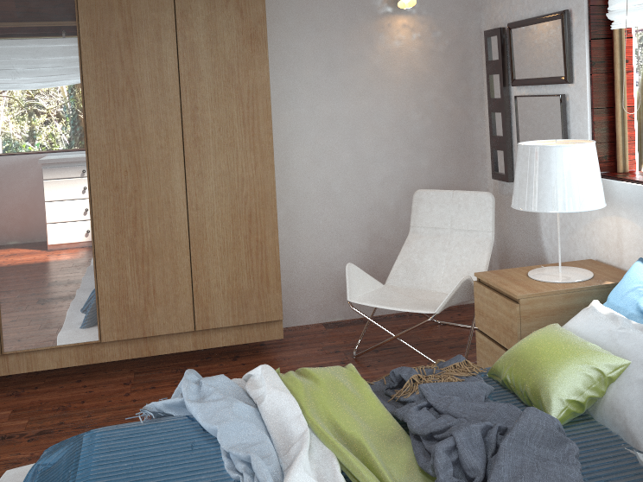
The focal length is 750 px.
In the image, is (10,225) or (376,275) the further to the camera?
(376,275)

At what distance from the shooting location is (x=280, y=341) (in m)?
4.33

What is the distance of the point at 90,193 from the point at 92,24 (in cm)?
79

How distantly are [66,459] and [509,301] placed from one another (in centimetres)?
172

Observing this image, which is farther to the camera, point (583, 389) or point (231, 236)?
point (231, 236)

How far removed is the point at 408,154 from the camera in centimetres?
455

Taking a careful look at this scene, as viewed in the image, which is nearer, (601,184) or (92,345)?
(601,184)

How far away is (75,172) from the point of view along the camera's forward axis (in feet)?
11.9

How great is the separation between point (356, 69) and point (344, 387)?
7.73ft

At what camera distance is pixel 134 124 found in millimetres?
3618

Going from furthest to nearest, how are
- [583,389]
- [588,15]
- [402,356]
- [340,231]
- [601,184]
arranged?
[340,231]
[402,356]
[588,15]
[601,184]
[583,389]

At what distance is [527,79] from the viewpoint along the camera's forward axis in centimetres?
395

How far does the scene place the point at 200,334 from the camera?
390cm

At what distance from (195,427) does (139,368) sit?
1.58 m

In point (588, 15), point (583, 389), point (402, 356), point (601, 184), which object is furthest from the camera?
point (402, 356)

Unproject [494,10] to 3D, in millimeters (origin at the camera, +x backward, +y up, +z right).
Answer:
(-4306, 1363, 1030)

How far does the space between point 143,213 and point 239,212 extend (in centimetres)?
46

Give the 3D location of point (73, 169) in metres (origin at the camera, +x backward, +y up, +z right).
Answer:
(-3.61, 0.34, -1.16)

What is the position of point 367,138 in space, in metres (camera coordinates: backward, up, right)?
(-4.48, 0.61, 0.28)

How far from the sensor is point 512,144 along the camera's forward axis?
430cm

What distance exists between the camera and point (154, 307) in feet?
12.5

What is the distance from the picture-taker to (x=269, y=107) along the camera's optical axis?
374 centimetres

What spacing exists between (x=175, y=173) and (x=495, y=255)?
6.90 feet
